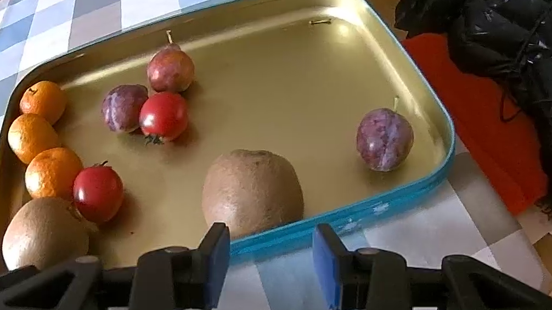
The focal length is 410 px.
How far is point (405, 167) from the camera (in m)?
0.251
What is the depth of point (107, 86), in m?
0.335
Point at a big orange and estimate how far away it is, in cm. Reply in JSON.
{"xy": [52, 172], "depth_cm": 24.3}
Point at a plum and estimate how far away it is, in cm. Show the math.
Pixel: (384, 135)
Edges: (367, 165), (399, 113)
Span in the image = sqrt((399 - 367)**2 + (165 - 113)**2) = 61 px
Physical span ~ 3.6 cm
Depth = focal length * physical span / span in the image = 410 * 3.6 / 61 = 24.2 cm
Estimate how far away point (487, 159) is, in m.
0.552
